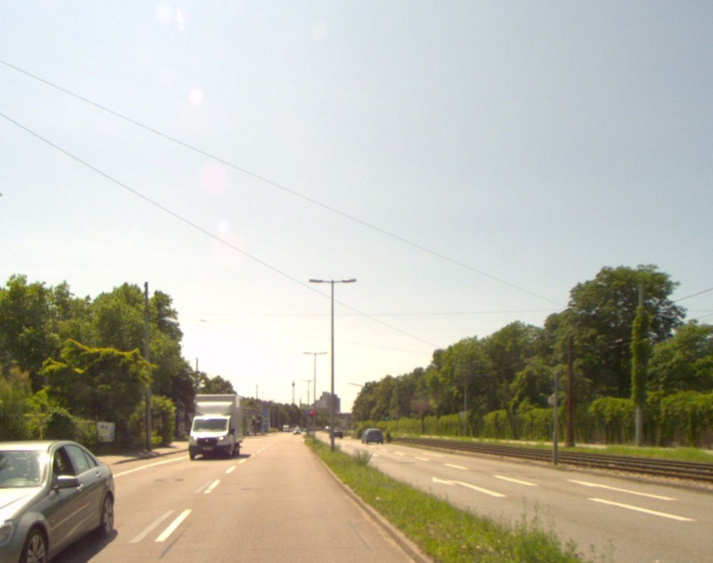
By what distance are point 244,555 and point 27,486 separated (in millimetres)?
2824

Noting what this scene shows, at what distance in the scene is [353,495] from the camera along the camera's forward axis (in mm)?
12609

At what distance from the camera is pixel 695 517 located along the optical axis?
1150 centimetres

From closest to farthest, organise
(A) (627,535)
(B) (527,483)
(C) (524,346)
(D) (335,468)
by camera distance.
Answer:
(A) (627,535) < (B) (527,483) < (D) (335,468) < (C) (524,346)

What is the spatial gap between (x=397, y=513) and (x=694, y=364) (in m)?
38.9

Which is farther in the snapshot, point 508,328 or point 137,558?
point 508,328

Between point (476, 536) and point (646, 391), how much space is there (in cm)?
3669

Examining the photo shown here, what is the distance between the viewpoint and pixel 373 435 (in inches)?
2087

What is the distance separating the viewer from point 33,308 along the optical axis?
7247 centimetres

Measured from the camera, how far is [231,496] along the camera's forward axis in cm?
1302

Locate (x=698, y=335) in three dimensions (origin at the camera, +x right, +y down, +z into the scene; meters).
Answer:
(21.94, 3.96, 42.95)

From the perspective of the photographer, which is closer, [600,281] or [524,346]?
[600,281]

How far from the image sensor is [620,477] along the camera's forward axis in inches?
785

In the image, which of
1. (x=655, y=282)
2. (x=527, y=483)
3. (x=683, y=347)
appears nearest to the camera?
(x=527, y=483)

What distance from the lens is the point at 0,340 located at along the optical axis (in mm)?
67594

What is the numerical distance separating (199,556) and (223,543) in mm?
818

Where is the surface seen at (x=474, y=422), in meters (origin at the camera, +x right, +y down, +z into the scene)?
(13.94, 16.97, 72.50)

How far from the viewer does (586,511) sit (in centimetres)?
1176

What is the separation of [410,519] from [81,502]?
4932 millimetres

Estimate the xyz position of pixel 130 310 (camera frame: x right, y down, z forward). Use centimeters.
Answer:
(-2957, 337, 7542)

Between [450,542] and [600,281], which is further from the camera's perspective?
[600,281]

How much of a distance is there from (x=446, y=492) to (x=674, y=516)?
4.76 meters

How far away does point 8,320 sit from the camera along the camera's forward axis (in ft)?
231
